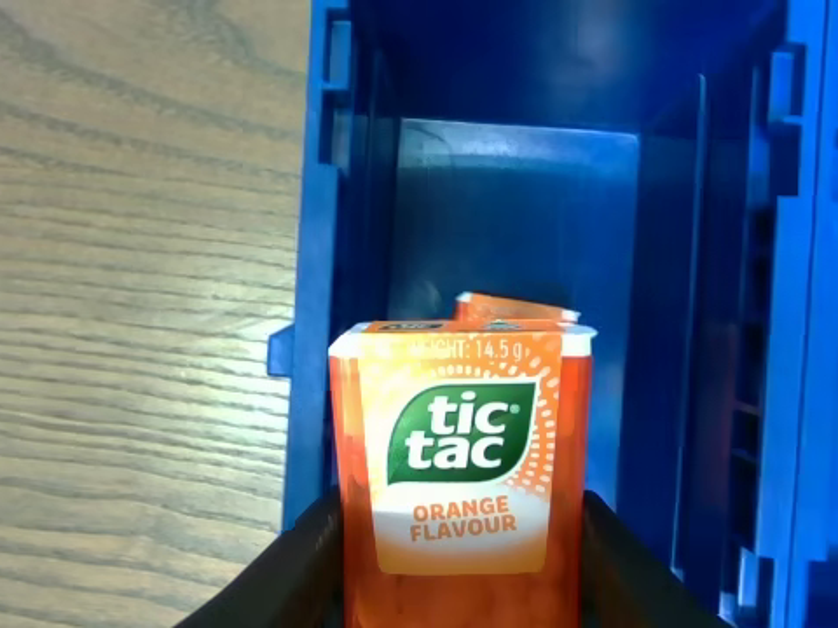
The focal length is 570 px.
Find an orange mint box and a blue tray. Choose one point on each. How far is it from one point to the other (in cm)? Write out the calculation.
Orange mint box: at (460, 393), depth ~ 7.4 cm
Blue tray: at (716, 171), depth ~ 13.3 cm
Difference in the image plane ~ 7.6 cm
Depth difference = 13.3 - 7.4 = 5.9 cm
Straight-line distance = sqrt(difference in the image plane**2 + depth difference**2) = sqrt(7.6**2 + 5.9**2) = 9.6 cm
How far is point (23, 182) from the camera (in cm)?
18.6
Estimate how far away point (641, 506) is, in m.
0.16
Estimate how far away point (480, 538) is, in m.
0.07
